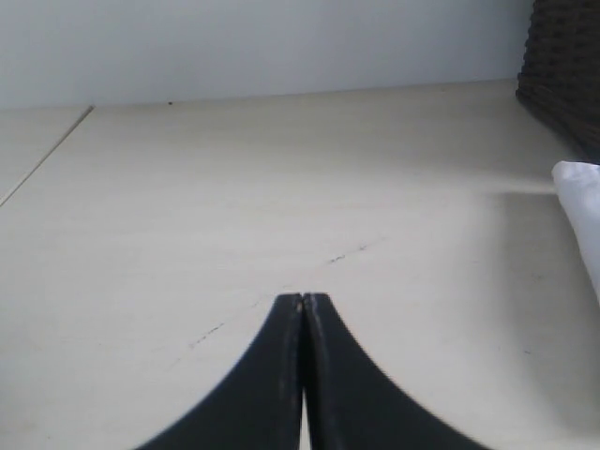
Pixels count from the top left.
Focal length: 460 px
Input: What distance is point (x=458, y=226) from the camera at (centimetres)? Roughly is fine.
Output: 40 cm
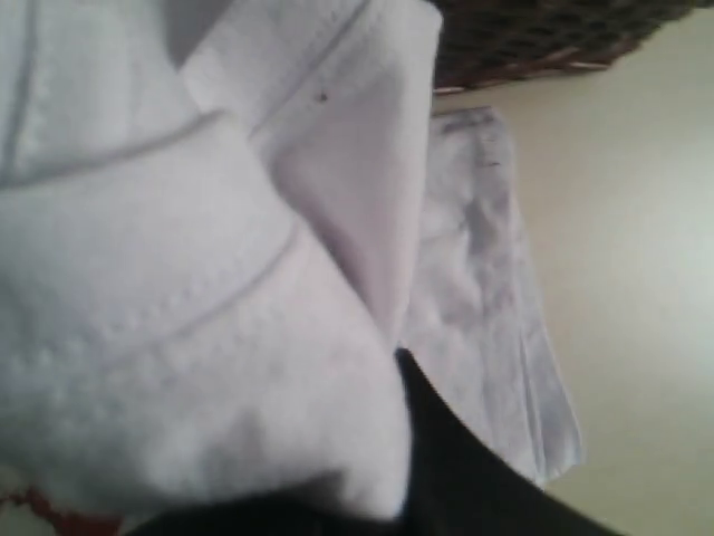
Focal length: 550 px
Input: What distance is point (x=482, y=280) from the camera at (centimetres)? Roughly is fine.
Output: 32 cm
